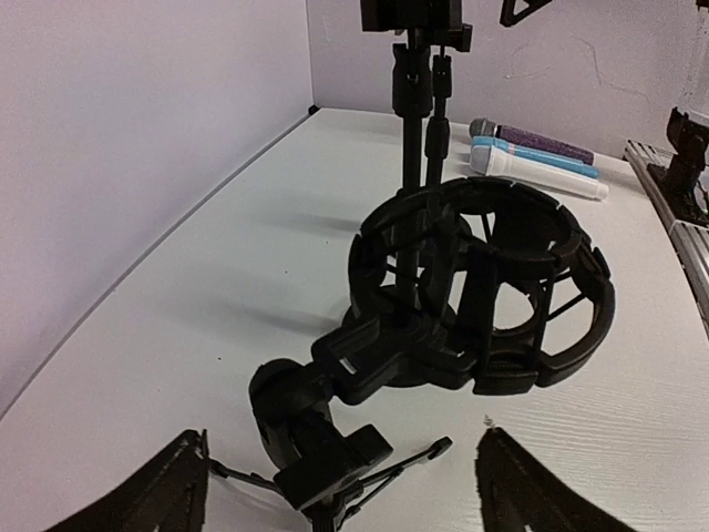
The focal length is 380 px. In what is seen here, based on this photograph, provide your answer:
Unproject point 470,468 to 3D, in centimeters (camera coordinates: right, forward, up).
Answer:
(9.4, 24.0, -15.5)

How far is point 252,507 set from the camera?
0.741 feet

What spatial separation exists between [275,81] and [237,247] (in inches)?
16.57

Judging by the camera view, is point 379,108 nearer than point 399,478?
No

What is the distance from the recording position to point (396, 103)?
0.662 ft

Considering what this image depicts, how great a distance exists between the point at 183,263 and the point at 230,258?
6.2 cm

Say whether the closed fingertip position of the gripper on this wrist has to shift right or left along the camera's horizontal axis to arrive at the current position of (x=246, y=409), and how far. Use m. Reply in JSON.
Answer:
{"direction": "left", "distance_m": 0.080}

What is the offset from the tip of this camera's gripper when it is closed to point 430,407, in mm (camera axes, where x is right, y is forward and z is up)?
(70, 190, -66)

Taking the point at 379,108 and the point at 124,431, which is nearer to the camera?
the point at 124,431

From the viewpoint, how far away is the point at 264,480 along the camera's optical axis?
0.783 feet

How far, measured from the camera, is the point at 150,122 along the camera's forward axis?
436 mm

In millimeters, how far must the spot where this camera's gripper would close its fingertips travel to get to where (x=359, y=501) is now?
180

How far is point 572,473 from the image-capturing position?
22.2 cm

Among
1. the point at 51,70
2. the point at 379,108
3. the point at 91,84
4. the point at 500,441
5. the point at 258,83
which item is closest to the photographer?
the point at 500,441

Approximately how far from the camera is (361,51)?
2.472 feet

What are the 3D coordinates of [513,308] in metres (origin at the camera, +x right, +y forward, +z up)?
(0.173, 0.356, -0.050)

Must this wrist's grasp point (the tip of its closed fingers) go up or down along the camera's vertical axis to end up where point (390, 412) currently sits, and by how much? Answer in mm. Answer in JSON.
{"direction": "down", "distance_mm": 69}

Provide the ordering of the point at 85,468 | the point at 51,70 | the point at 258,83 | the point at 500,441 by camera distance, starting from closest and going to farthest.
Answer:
the point at 500,441 → the point at 85,468 → the point at 51,70 → the point at 258,83

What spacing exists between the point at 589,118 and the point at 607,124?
0.149ft

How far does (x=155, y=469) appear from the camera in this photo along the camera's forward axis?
0.068 m

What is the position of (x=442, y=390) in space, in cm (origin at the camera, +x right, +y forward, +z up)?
(8.2, 29.4, -10.9)

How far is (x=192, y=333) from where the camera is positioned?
1.156ft

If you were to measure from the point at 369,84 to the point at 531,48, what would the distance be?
370mm

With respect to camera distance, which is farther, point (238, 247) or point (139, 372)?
point (238, 247)

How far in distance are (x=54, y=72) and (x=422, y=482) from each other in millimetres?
512

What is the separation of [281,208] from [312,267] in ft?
0.437

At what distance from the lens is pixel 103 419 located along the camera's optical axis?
27.4 cm
